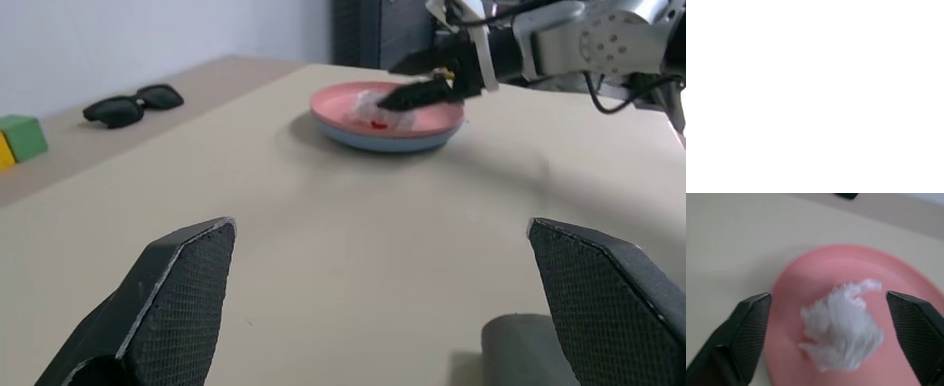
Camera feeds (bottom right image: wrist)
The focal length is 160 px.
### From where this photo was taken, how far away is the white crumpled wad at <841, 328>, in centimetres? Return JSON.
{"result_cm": 15.4}

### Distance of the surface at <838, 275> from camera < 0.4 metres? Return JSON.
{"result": true}

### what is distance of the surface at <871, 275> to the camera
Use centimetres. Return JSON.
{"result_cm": 20.8}

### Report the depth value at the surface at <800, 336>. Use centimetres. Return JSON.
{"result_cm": 14.6}

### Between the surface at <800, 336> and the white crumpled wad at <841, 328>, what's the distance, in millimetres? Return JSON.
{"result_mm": 39}

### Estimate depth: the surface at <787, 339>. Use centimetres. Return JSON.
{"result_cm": 14.0}

